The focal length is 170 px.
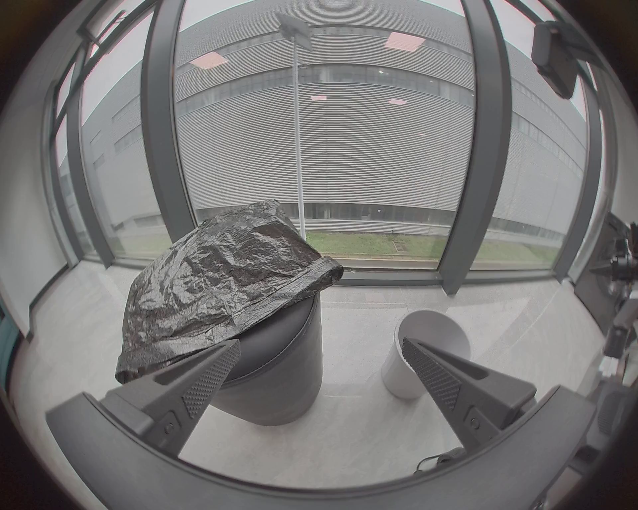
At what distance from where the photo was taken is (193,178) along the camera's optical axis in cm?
72.6

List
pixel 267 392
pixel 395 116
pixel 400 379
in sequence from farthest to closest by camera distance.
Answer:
pixel 395 116 > pixel 400 379 > pixel 267 392

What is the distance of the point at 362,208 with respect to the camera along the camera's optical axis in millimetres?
762

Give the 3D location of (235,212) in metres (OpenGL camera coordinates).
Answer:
(-0.162, 0.084, -0.310)

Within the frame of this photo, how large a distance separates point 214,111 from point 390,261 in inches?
45.09

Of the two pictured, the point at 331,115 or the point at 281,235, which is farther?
the point at 331,115

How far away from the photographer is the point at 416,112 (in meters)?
0.508

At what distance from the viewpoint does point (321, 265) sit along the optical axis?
0.780 feet

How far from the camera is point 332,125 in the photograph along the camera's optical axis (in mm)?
582

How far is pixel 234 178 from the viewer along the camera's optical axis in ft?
2.381

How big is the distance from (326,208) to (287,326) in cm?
65.7

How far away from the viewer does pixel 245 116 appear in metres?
0.572

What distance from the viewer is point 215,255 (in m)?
0.242

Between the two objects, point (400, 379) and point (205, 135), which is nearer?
point (400, 379)

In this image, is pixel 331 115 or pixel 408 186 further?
pixel 408 186

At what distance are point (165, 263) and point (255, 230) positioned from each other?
0.180 metres

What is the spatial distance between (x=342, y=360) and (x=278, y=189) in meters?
0.756

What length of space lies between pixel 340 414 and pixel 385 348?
296 millimetres

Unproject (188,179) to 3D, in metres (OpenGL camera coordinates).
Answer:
(-0.687, 0.403, -0.730)

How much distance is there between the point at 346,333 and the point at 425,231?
630 millimetres

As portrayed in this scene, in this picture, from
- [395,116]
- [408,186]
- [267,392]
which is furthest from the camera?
[408,186]

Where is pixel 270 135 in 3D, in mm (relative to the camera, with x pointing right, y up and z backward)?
(-200, 505, -617)

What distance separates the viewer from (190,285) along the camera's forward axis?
21.7 cm
